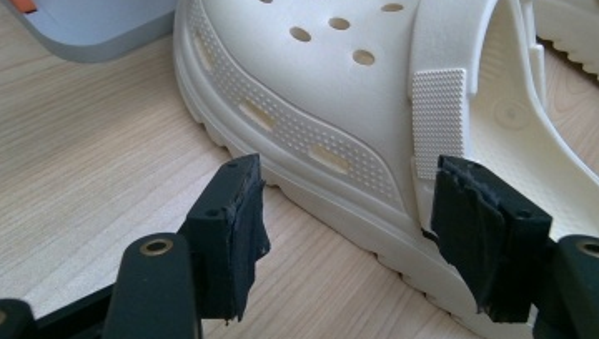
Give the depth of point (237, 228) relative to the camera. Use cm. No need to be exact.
Close to 8cm.
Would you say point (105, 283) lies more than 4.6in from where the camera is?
Yes.
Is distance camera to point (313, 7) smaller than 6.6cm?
No.
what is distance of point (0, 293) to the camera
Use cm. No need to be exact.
Somewhere near 14cm.
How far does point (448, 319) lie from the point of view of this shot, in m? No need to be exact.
It's roughly 0.17m from the lens.
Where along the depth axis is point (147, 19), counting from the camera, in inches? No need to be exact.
Looks like 8in.
